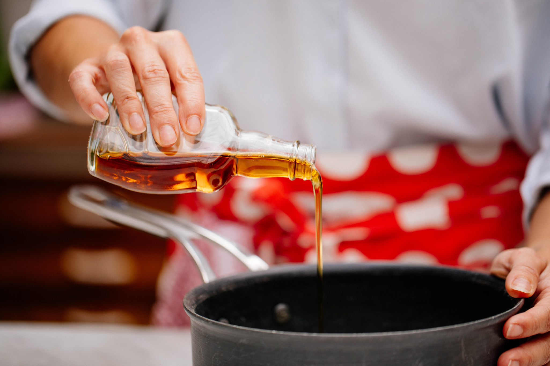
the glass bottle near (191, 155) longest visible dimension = 15 centimetres.
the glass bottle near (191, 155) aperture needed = 6 centimetres.
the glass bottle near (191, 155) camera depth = 47 centimetres.
